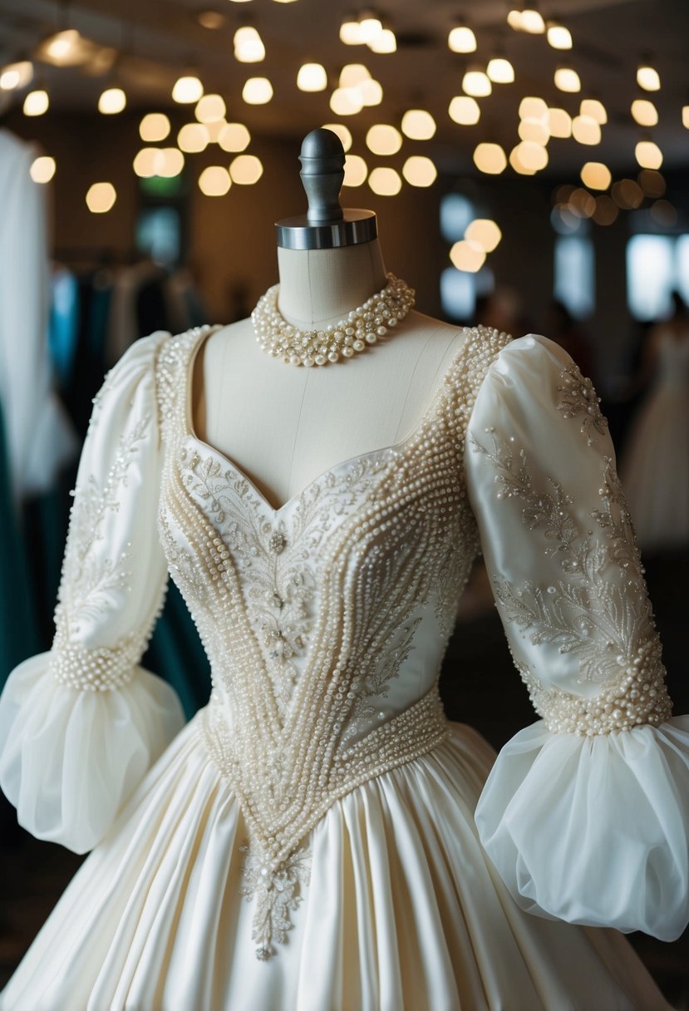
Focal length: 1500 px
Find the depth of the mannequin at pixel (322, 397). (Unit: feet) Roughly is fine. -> 5
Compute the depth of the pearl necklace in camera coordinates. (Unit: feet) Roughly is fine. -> 5
